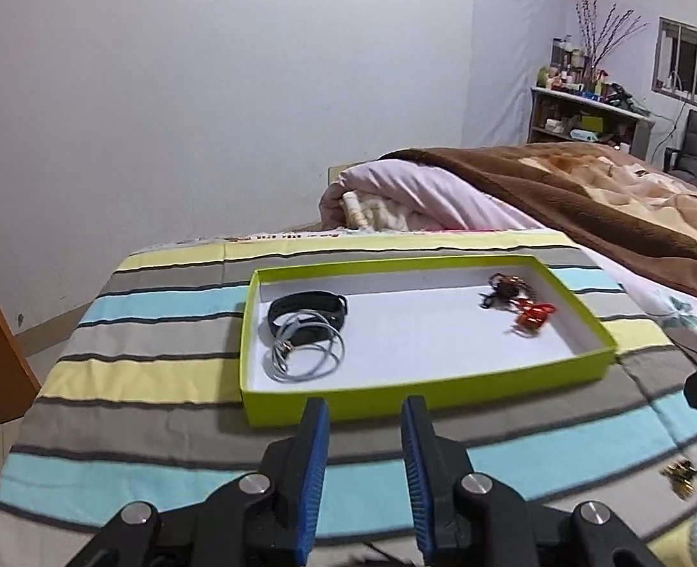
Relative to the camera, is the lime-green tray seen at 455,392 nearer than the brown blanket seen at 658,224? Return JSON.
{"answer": true}
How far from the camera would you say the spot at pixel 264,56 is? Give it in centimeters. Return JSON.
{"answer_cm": 112.8}
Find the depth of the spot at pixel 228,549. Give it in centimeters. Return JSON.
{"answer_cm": 5.5}
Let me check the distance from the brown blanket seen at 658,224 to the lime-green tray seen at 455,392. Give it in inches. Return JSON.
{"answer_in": 28.1}
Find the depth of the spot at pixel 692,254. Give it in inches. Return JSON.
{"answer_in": 21.4}
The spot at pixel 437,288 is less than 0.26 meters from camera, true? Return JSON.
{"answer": false}
